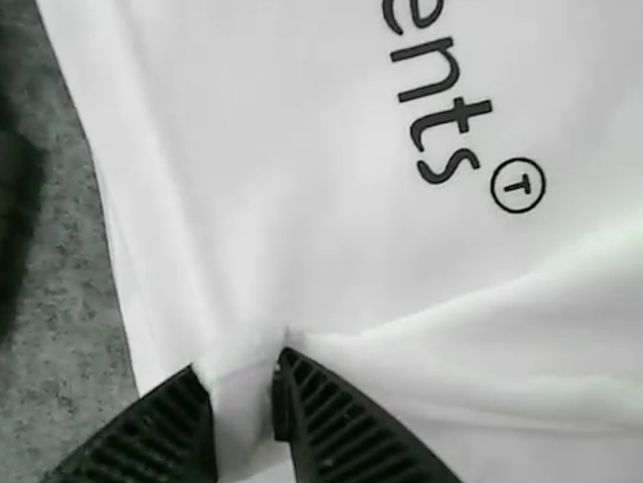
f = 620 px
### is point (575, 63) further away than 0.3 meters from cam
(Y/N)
N

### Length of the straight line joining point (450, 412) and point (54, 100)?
0.114 meters

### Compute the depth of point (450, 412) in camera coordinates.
0.136 meters

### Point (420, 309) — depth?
0.137 meters

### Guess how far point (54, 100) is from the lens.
0.143 meters

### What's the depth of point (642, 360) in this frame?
0.134 meters

